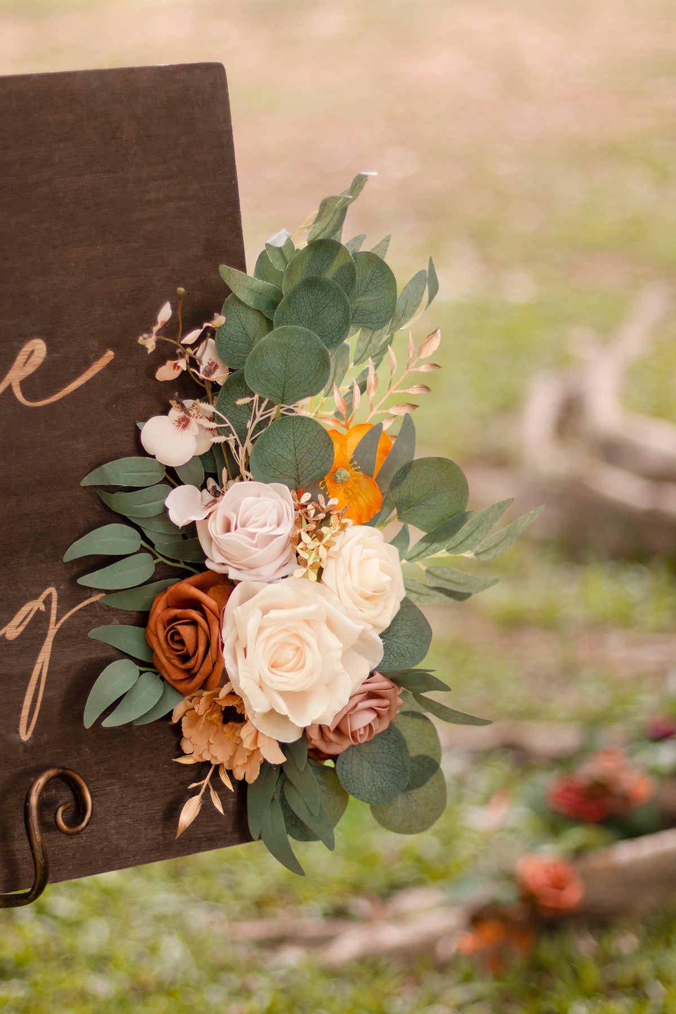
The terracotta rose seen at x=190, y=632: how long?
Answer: 7.6 centimeters
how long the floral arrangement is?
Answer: 43.0 centimeters
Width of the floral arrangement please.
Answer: 27.8 centimeters
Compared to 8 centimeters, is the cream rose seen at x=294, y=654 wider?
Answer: yes
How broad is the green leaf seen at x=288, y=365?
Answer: 5.4 centimeters
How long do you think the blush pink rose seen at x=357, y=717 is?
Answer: 7.0 centimeters
